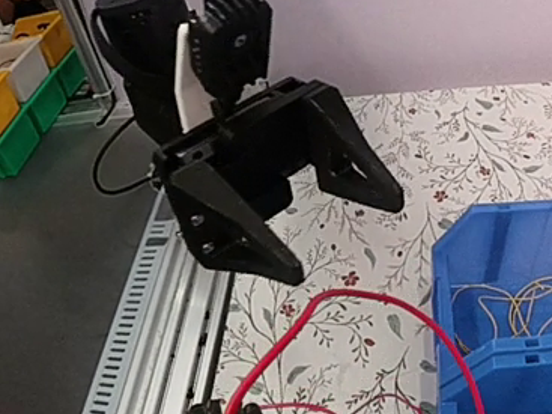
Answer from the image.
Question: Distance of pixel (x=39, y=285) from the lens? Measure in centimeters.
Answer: ~62.4 centimeters.

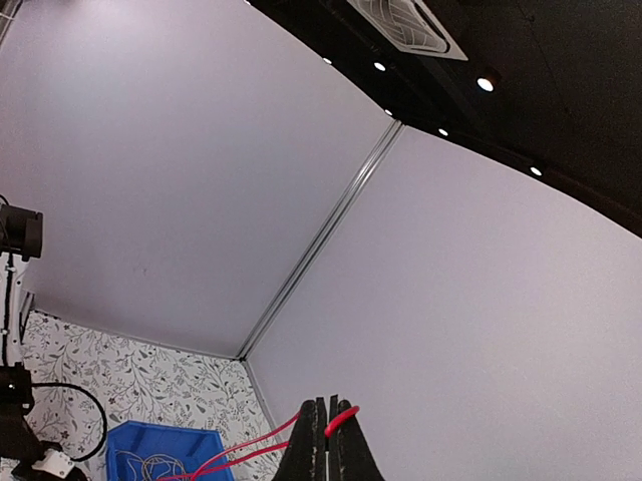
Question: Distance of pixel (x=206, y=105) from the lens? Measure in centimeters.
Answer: ~73.4 centimeters.

